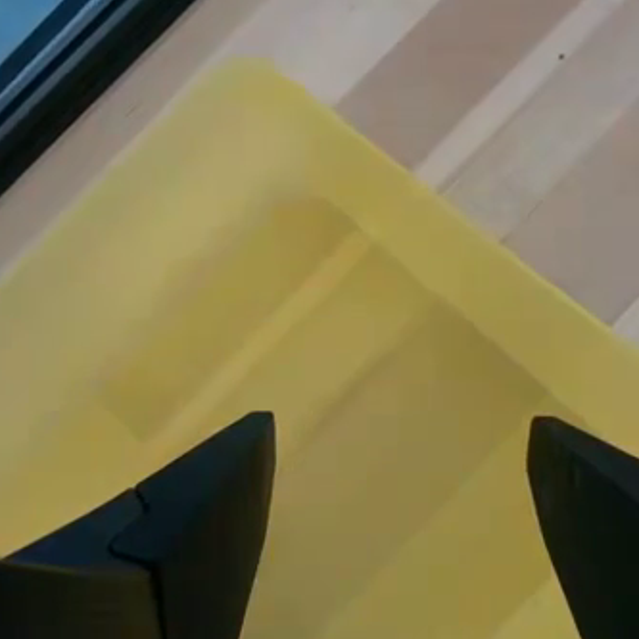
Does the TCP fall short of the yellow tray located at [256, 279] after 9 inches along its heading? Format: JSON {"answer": false}
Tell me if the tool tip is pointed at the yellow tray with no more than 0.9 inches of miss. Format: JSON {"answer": false}
